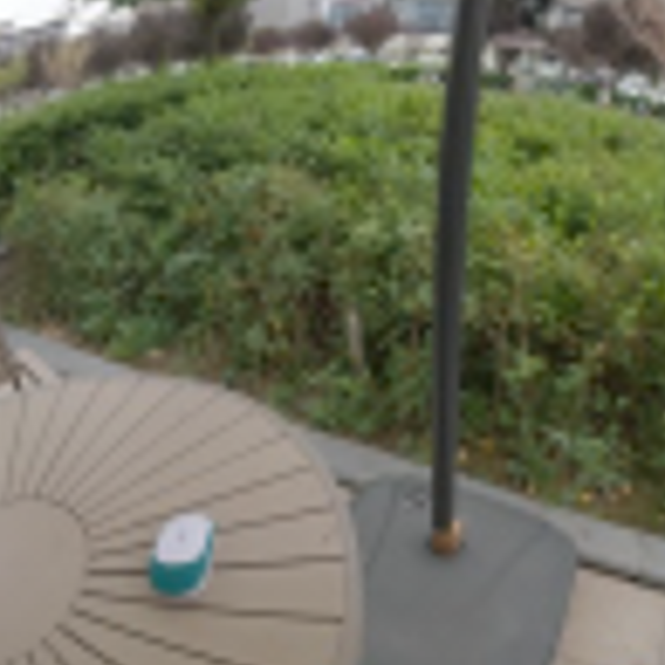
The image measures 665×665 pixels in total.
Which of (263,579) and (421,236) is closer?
(263,579)

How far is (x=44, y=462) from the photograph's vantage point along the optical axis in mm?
692

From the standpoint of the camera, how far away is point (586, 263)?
4.987 ft

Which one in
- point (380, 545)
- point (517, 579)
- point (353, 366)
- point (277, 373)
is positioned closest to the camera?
point (517, 579)

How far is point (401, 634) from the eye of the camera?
1.076m

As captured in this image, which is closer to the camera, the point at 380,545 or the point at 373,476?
the point at 380,545

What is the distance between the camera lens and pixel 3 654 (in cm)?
43.7

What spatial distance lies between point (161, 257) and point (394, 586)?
5.838 ft

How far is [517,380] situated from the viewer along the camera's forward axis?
1.592m

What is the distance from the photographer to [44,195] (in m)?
2.668

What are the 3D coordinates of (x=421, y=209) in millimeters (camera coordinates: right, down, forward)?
(263, -395, 1865)

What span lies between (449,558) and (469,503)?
0.193m

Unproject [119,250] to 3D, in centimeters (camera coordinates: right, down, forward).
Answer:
(-96.5, -40.1, 256.3)

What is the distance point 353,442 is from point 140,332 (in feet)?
3.766

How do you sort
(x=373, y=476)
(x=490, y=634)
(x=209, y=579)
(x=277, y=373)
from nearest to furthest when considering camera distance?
1. (x=209, y=579)
2. (x=490, y=634)
3. (x=373, y=476)
4. (x=277, y=373)

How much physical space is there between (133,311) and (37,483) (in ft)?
6.596

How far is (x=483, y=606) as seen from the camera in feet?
3.662

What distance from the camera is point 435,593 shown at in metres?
1.158

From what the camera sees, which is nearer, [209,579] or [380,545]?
[209,579]

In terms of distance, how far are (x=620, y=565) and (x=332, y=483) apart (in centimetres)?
111.5

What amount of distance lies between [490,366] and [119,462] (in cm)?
120.4

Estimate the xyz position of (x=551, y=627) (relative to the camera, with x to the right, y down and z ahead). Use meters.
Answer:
(0.439, 0.605, 1.070)

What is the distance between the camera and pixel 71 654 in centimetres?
44.0
